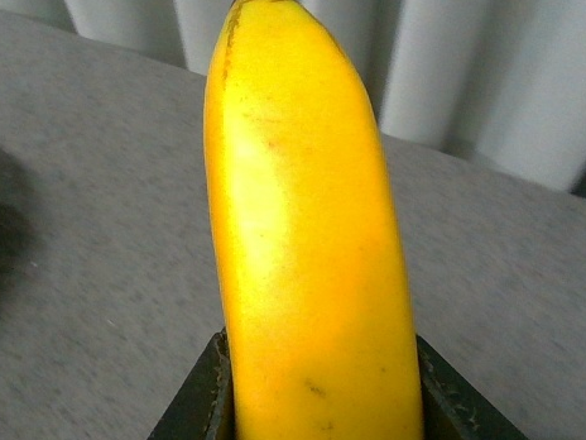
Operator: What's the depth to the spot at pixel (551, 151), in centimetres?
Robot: About 38.8 centimetres
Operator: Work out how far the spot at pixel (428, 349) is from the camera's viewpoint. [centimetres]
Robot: About 8.7 centimetres
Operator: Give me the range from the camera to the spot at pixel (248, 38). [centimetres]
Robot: About 8.7 centimetres
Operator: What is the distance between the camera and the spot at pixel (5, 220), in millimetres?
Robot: About 374 millimetres
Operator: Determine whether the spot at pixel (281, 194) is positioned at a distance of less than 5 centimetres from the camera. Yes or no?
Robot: No
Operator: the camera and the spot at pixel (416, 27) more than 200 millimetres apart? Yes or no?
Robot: Yes
